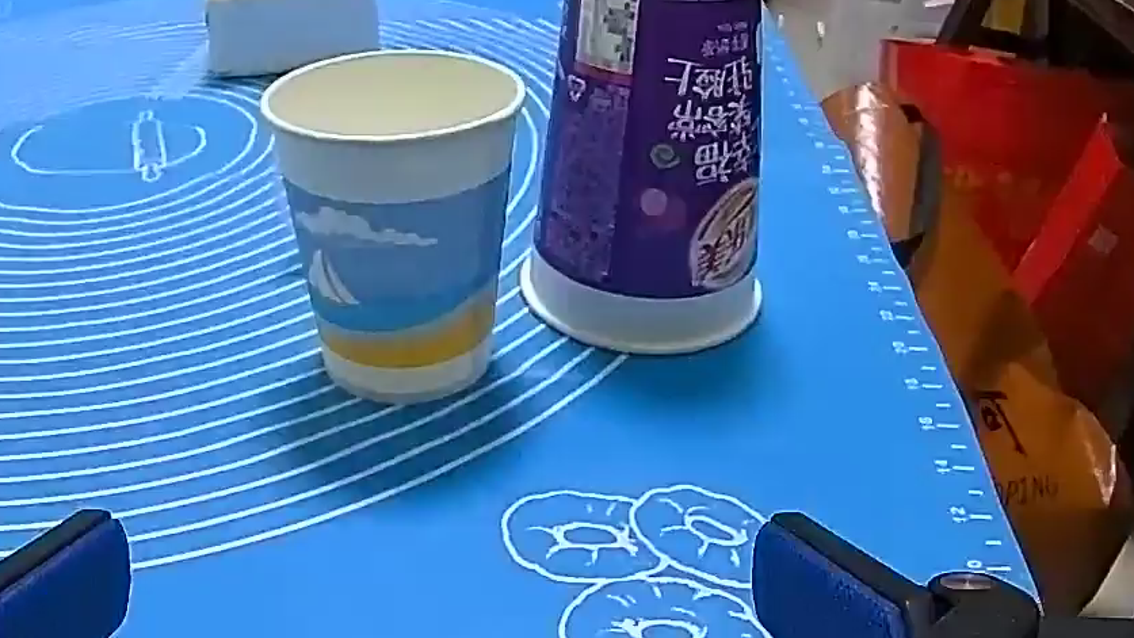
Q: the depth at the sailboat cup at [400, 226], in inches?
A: approximately 10.0 in
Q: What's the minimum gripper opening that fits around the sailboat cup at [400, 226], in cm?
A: approximately 5.7 cm
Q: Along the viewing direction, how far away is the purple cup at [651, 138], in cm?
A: approximately 28.1 cm
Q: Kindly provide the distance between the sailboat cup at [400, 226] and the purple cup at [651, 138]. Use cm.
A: approximately 7.9 cm
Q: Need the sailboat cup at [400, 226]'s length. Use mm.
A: approximately 102 mm
